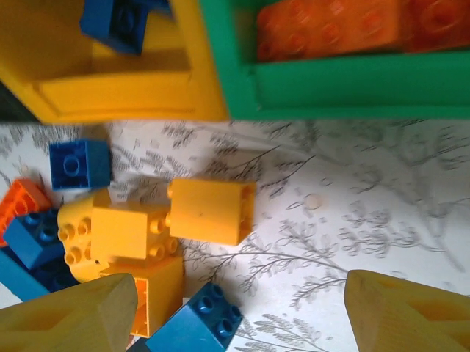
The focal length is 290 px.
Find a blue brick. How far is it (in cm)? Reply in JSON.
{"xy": [81, 163], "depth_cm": 18.3}
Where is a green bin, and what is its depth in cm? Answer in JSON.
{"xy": [397, 84], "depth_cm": 11.3}
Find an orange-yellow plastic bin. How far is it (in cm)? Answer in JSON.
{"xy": [90, 70], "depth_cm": 19.5}
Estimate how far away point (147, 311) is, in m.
0.15
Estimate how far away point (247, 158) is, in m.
0.17
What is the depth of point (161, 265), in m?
0.16
